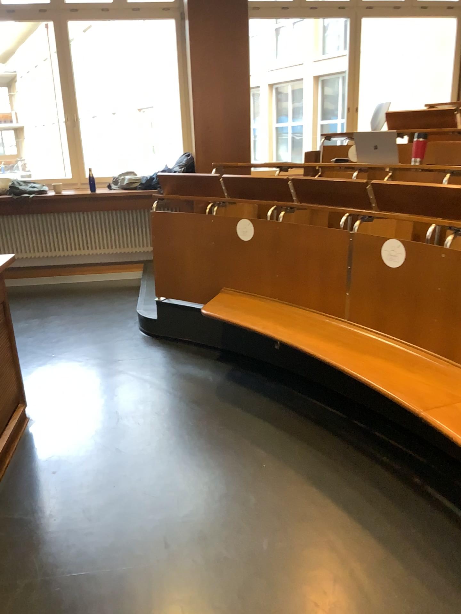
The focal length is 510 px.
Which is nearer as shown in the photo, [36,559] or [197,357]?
[36,559]

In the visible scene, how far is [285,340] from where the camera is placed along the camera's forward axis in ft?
8.93

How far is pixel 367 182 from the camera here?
2.78 meters

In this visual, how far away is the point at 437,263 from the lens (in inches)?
90.2

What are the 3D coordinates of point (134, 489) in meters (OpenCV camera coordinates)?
(-0.43, 0.85, 2.30)

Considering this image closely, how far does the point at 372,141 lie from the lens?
3.48 metres

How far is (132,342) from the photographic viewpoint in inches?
155

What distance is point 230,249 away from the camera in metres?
3.43

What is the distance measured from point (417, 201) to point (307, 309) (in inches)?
35.4

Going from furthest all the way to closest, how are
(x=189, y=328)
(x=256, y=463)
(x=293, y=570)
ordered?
(x=189, y=328) > (x=256, y=463) > (x=293, y=570)

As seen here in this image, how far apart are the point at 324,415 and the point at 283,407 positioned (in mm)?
237

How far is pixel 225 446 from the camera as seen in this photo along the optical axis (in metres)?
2.59

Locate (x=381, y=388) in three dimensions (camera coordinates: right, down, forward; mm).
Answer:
(635, 368, 2131)

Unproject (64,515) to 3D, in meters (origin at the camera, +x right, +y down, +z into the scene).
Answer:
(-0.69, 0.90, 2.14)

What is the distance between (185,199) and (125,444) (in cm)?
181

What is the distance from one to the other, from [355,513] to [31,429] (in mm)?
1730

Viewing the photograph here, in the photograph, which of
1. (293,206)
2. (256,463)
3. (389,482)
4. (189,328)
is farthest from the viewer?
(189,328)

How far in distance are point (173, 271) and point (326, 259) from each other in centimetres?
133

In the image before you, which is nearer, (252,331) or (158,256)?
(252,331)

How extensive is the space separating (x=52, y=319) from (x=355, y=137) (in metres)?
2.92

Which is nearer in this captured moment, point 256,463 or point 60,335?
point 256,463

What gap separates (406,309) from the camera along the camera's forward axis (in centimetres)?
250

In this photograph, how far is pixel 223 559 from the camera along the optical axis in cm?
190
